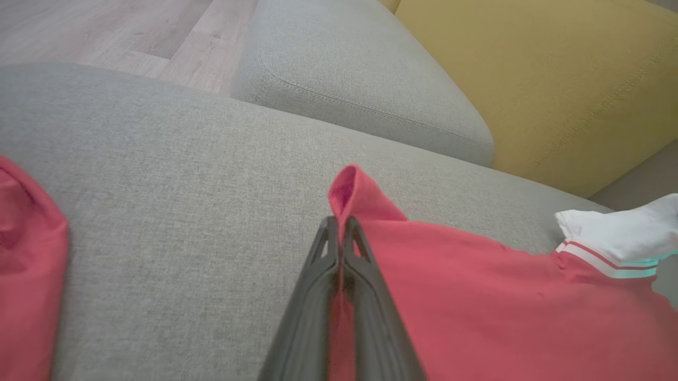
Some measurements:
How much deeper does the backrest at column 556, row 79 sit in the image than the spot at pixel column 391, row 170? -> 26.0cm
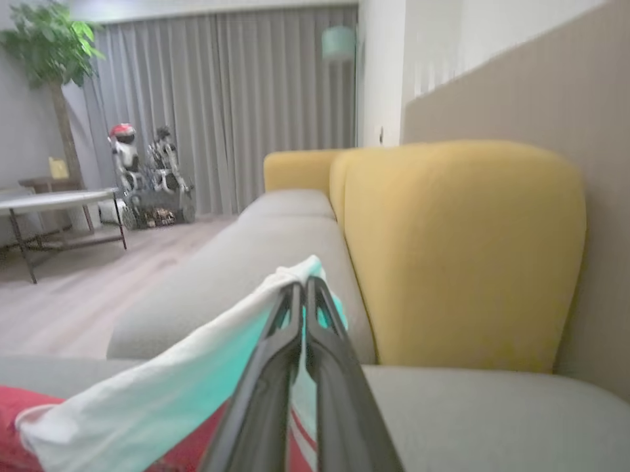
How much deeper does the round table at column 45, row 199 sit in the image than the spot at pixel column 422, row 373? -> 148.4cm
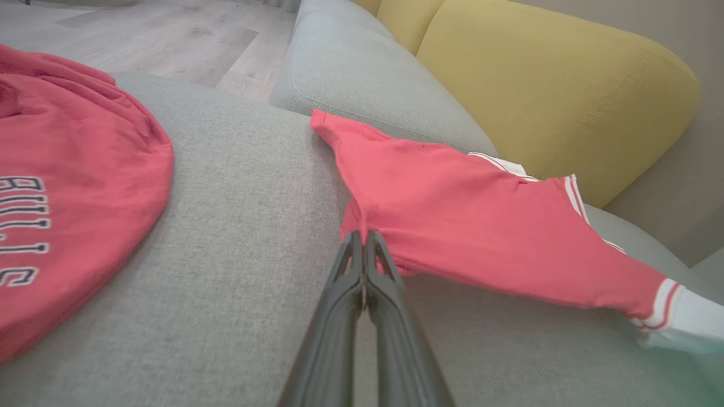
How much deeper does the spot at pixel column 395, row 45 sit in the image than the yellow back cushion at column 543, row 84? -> 55.6cm
